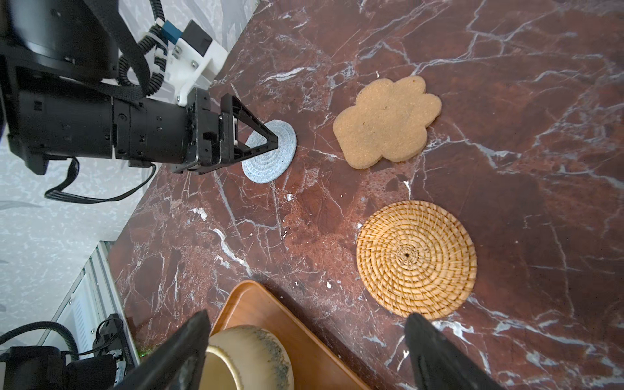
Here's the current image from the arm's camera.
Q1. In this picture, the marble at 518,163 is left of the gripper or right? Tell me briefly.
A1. Right, no doubt.

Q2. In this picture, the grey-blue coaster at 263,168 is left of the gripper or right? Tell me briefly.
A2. Left, no doubt.

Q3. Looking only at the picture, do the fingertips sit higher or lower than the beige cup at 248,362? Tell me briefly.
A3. The fingertips are higher in the picture.

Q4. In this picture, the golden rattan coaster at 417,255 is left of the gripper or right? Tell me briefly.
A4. Right, no doubt.

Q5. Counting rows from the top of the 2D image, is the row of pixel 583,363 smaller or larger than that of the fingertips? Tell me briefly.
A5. The row number is larger for pixel 583,363.

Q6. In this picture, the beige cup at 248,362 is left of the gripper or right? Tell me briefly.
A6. Left, no doubt.

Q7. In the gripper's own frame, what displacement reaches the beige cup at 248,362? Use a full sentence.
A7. The gripper should go 4.5 centimeters left, 11.4 centimeters down and 4.6 centimeters forward.

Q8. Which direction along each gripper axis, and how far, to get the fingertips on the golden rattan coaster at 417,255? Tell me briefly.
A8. Move 11.3 centimeters right, 5.7 centimeters down and 10.5 centimeters forward.

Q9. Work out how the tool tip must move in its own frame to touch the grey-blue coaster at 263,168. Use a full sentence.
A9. The gripper should go 6.0 centimeters left, 3.3 centimeters down and 26.9 centimeters forward.

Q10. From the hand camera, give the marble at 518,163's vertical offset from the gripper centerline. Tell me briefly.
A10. Nudge it 2.2 centimeters up.

